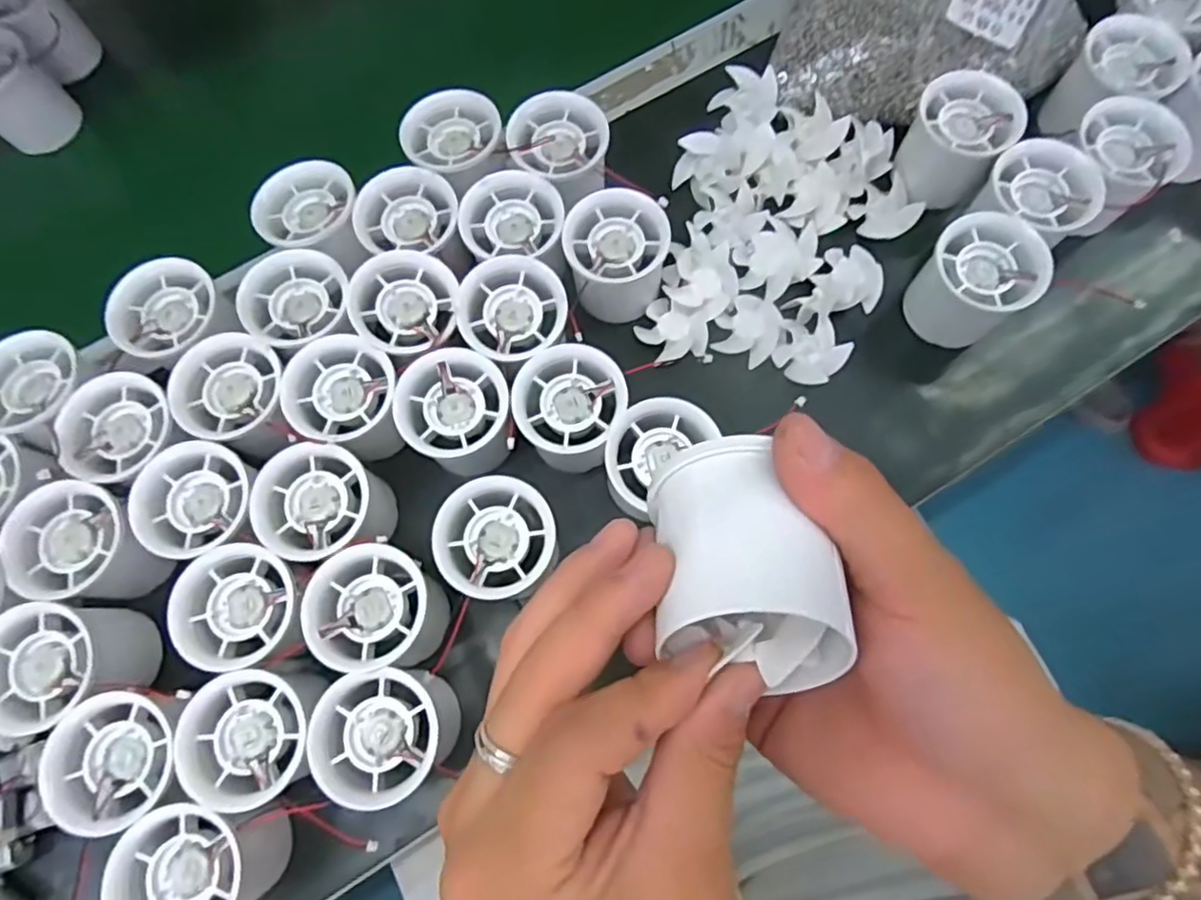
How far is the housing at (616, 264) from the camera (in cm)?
37.1
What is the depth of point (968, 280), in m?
0.34
